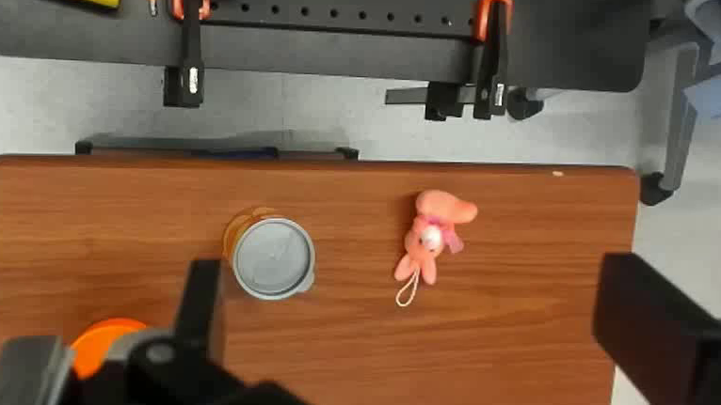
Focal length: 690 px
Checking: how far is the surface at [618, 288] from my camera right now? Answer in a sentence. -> The surface at [618, 288] lies at roughly 159 mm from the camera.
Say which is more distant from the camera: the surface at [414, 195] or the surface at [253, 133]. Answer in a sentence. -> Looking at the surface at [414, 195] and the surface at [253, 133], the one further back is the surface at [253, 133].
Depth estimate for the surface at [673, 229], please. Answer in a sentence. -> The camera sees the surface at [673, 229] at a depth of 1728 mm.
